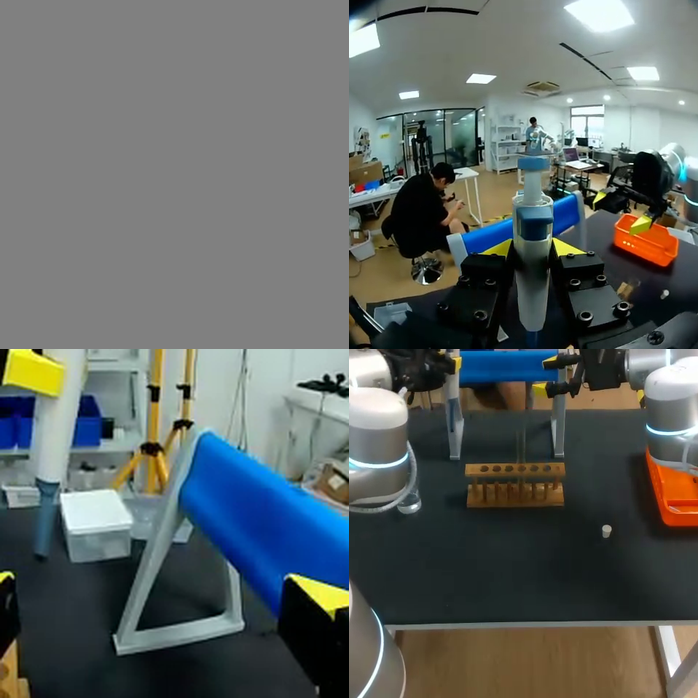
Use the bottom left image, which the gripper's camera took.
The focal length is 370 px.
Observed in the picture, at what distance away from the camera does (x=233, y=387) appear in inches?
98.14

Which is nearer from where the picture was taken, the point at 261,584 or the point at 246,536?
the point at 261,584

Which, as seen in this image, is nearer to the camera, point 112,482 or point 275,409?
point 112,482

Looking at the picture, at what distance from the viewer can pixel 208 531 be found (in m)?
0.290

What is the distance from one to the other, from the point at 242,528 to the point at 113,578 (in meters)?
0.345

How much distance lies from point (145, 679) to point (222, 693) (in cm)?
8.7

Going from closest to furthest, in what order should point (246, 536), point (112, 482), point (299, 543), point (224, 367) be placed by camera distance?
point (299, 543)
point (246, 536)
point (112, 482)
point (224, 367)

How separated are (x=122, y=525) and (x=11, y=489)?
142.0 centimetres

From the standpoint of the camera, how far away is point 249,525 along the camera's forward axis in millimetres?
245

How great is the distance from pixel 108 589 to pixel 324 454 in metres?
2.899

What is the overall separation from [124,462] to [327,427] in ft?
5.754

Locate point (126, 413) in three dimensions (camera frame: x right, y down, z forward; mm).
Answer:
(-314, -710, 2317)

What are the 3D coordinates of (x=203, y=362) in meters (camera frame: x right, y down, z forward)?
(0.208, -1.082, 2.343)

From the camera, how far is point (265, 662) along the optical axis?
425mm

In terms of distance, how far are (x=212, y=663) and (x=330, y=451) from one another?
9.773 feet

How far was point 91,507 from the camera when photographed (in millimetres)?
614

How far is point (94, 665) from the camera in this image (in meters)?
0.408

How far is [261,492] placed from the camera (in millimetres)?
239

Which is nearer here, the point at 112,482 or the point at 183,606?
the point at 183,606

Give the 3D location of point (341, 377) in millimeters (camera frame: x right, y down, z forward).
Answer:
(1076, -871, 2058)

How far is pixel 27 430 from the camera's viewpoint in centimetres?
162.9

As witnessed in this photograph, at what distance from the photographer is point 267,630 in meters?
0.473

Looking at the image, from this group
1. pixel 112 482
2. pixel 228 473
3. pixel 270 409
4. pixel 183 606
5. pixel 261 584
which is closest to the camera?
pixel 261 584
